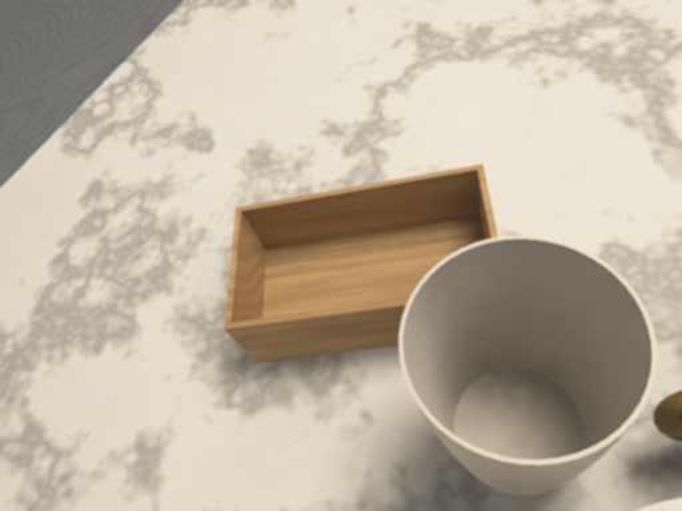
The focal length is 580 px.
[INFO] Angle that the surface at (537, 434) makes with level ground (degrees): 0
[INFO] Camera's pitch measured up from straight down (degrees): 35
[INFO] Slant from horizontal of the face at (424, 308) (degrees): 88
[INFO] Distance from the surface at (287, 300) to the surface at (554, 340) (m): 0.131
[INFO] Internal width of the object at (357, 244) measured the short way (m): 0.060
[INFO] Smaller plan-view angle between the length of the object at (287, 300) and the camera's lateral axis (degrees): 1
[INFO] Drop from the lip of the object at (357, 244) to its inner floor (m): 0.036
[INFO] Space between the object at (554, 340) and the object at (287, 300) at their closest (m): 0.013
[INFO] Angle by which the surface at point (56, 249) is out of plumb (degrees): 90
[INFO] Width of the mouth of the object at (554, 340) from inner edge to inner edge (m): 0.065
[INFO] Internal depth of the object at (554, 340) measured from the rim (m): 0.087
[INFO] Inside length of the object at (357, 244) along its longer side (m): 0.113
